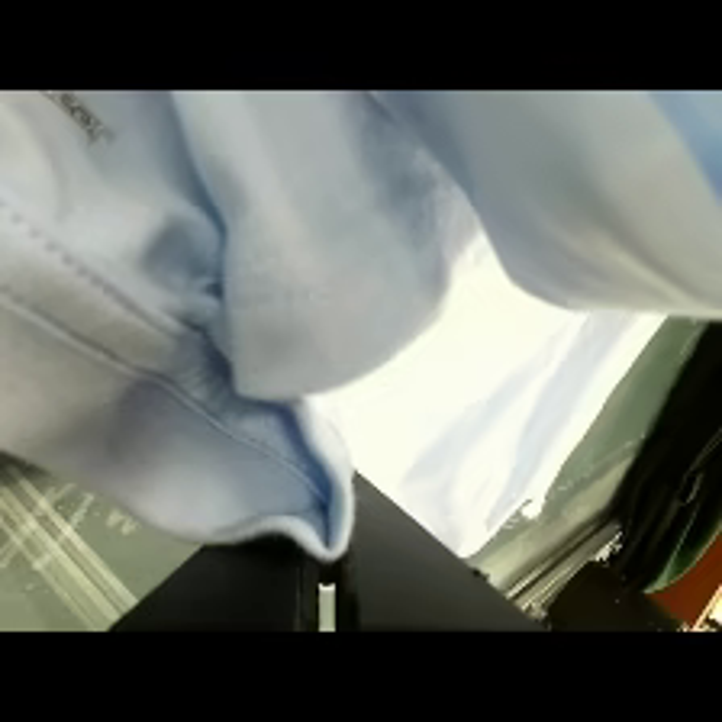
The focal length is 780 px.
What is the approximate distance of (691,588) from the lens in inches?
24.23

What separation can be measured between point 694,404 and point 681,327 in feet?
0.393

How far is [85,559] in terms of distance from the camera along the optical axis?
0.163 metres

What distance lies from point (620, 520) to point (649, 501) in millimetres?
31

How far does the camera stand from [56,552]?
0.510ft

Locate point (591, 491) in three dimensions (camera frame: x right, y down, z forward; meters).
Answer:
(0.165, 0.077, 0.502)

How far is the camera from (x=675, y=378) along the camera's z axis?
1.689 feet

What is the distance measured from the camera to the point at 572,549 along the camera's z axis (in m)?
0.551

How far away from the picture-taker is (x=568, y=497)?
46.4 centimetres

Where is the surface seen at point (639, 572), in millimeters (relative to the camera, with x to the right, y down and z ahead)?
(234, 154, 598)

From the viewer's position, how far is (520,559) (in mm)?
456

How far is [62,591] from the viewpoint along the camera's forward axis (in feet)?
0.535

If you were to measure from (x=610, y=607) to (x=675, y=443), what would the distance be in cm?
12.7

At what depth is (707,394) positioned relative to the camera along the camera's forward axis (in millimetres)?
544

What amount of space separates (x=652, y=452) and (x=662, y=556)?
0.279ft

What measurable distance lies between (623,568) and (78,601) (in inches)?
20.84

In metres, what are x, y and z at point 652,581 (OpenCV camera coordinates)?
(0.240, 0.159, 0.588)
